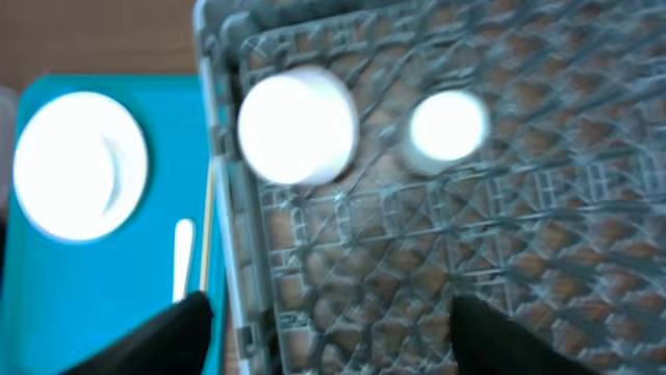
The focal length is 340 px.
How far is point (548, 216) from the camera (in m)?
0.35
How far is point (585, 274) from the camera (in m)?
0.34
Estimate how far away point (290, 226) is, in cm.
38.8
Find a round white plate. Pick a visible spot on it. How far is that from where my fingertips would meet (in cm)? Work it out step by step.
Where the fingertips would meet: pixel (329, 310), depth ≈ 9.5 cm
Round white plate: pixel (81, 152), depth ≈ 43.4 cm
Forward = object depth - fingertip depth = 43.4 - 9.5 = 33.9 cm
Right of the fingertips ≈ -32.2 cm
Down from the fingertips ≈ -7.8 cm
Straight-line distance = √(forward² + right² + down²) = √(33.9² + (-32.2)² + (-7.8)²) = 47.4 cm
